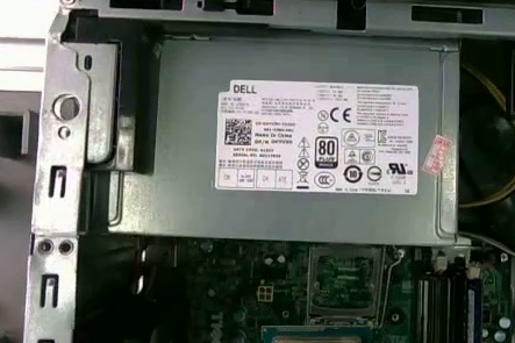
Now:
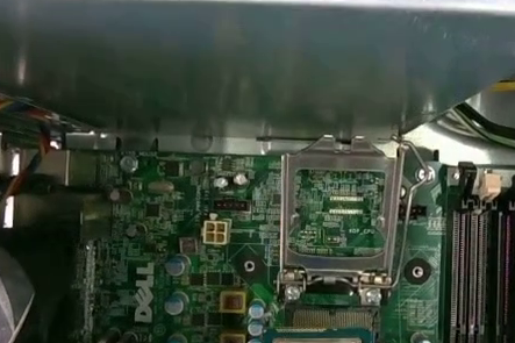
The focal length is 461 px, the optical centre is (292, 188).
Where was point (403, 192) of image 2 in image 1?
[386, 266]
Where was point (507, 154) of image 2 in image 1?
[456, 237]
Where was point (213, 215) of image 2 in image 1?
[262, 281]
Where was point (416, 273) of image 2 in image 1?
[394, 318]
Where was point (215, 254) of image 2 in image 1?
[264, 306]
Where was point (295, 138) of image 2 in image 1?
hidden
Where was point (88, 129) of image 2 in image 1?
hidden
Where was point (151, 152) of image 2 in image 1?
[221, 240]
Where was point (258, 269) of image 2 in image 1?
[291, 316]
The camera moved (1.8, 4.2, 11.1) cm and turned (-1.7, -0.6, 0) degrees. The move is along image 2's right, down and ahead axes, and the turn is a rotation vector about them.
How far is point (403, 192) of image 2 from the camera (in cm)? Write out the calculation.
Same point in image 1: (386, 266)
Lens distortion: small
With the camera's turn undone = (386, 266) rotated by (1.7, 0.6, 0) degrees = (391, 252)
Shift in y = 252 - 192 = 60 px
Pixels from centre = 252 - 188 = 64 px
Depth = (focal length * move down - pixels from centre * move ahead) / shift = (461 * 4.2 - 64 * 11.1) / 60 = (1936.2 - 710.4) / 60 = 1225.8 / 60 = 20.4 cm
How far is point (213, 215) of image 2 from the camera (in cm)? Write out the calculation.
Same point in image 1: (262, 281)
Lens distortion: small
With the camera's turn undone = (262, 281) rotated by (1.7, 0.6, 0) degrees = (267, 267)
Shift in x = 267 - 213 = 54 px
Pixels from centre = 267 - 292 = -25 px
Depth = (focal length * move right - pixels from centre * move ahead) / shift = (461 * 1.8 - (-25) * 11.1) / 54 = (829.8 - (-277.5)) / 54 = 1107.3 / 54 = 20.5 cm
